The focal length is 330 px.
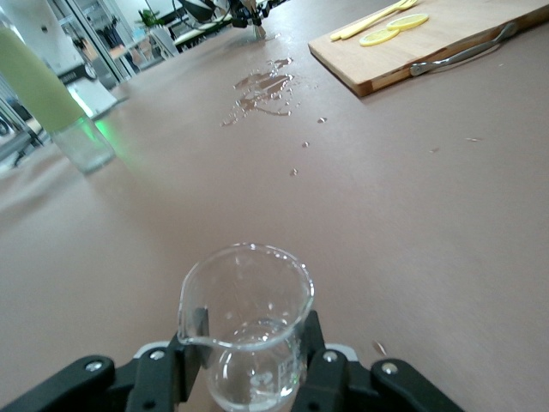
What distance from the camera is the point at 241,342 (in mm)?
160

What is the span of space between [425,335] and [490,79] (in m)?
0.272

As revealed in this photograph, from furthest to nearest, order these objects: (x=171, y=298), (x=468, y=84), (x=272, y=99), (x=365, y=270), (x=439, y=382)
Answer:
(x=272, y=99), (x=468, y=84), (x=171, y=298), (x=365, y=270), (x=439, y=382)

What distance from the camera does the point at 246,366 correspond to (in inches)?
5.51

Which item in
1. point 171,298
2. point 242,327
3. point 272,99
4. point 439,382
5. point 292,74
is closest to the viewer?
point 439,382

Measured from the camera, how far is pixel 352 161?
29.0 cm

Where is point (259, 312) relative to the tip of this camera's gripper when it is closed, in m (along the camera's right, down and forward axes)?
(0.002, -0.007, 0.003)

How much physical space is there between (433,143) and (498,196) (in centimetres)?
8.1

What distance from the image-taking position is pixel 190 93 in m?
0.788

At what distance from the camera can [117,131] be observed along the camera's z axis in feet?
2.558

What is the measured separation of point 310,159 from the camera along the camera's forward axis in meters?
0.323

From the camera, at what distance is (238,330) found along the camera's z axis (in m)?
0.165

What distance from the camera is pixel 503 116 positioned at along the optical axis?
25.8 cm

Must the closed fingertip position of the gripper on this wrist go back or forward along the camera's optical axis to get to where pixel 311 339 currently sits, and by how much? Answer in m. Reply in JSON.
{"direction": "back", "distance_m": 0.034}

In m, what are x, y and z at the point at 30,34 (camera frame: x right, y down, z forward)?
(-0.639, -0.448, 0.855)

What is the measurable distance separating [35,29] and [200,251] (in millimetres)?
952

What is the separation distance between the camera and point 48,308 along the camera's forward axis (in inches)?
11.69

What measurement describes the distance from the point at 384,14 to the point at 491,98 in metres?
0.367

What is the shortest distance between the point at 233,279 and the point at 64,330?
0.186m

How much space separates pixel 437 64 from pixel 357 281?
29.5 cm

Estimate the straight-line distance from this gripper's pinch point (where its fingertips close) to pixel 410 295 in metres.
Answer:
0.082

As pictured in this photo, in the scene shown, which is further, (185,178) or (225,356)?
(185,178)

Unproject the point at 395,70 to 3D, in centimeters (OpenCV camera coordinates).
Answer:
(13.5, -15.6, 37.6)

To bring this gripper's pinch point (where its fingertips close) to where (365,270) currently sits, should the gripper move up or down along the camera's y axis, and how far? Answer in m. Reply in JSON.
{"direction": "up", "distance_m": 0.023}

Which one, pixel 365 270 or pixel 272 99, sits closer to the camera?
pixel 365 270

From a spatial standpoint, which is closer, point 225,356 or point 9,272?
point 225,356

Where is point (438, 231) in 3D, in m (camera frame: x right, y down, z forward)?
(0.096, 0.014, 0.196)
